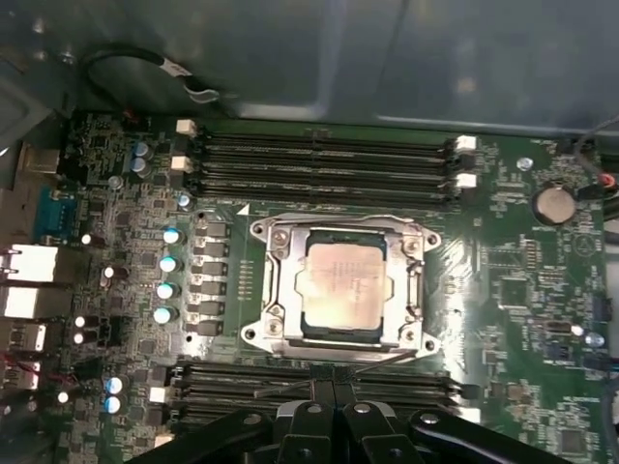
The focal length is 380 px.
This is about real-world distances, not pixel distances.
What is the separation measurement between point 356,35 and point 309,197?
0.287 ft

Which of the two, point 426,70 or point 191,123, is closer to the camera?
point 426,70

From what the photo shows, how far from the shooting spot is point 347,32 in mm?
146

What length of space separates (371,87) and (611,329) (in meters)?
0.19

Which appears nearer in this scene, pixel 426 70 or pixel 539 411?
pixel 426 70

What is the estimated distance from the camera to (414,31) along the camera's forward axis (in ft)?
0.47

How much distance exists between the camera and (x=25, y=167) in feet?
0.62

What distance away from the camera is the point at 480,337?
0.665ft

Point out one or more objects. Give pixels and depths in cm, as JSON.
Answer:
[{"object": "cpu", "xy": [342, 287], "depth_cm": 19.8}, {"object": "motherboard", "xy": [484, 291], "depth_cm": 20.6}]

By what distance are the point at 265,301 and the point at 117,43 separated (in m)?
0.14

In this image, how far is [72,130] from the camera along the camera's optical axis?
218mm

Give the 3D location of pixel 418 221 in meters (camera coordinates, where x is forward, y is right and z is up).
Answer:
(0.211, 0.060, 0.008)

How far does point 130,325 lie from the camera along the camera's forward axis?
0.20 meters

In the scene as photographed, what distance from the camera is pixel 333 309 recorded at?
19.7 centimetres

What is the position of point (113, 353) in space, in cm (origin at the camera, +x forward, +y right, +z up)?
(20.1, -10.4, -6.2)

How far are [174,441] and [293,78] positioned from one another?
0.522ft

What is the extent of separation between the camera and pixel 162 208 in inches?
8.36

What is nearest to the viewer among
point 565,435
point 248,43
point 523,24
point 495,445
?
point 495,445
